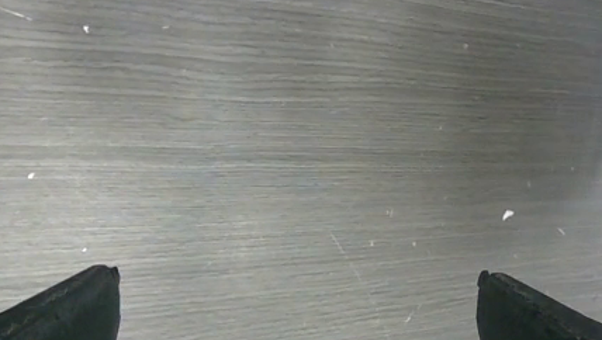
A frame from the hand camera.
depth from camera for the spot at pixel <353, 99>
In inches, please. 14.0
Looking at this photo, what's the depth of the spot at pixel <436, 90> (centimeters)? 38.2
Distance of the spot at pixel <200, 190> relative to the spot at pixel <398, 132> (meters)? 0.129
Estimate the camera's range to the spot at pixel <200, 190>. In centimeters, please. 32.7
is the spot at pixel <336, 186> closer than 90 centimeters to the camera yes
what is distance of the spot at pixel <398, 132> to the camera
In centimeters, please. 37.7
